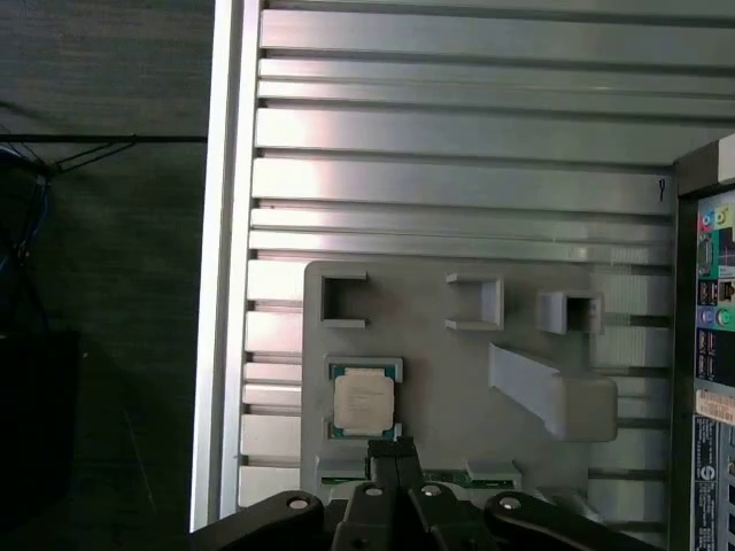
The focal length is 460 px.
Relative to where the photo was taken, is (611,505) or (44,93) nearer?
(611,505)

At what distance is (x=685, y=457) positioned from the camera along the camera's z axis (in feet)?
1.09

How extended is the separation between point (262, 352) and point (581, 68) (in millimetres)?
338

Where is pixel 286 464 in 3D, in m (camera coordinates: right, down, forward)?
(-0.061, 0.142, 0.351)

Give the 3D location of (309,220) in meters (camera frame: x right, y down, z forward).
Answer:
(-0.043, -0.046, 0.356)

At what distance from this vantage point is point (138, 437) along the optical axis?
46.59 inches

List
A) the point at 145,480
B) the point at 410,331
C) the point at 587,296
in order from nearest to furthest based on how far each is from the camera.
the point at 587,296 → the point at 410,331 → the point at 145,480

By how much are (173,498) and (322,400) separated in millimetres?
1076

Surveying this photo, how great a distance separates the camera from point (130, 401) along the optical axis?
46.72 inches

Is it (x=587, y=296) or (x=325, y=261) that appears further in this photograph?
(x=325, y=261)

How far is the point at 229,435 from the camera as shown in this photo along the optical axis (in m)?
0.35

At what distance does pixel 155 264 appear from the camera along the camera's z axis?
47.47 inches

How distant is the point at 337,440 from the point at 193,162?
42.15 inches

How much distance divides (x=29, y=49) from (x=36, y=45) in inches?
0.89

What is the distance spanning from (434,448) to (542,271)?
0.517 feet

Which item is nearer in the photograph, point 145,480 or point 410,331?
point 410,331

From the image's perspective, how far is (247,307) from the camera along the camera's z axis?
356 millimetres

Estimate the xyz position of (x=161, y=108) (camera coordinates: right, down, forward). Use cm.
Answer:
(-55.4, -46.7, 122.9)

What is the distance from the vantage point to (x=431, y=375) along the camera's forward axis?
345 millimetres

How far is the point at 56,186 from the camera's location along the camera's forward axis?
121.5 cm

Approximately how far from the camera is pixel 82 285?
1205 mm

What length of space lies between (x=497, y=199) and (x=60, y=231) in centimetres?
126.1

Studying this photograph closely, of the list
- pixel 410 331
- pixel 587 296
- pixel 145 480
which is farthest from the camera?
pixel 145 480
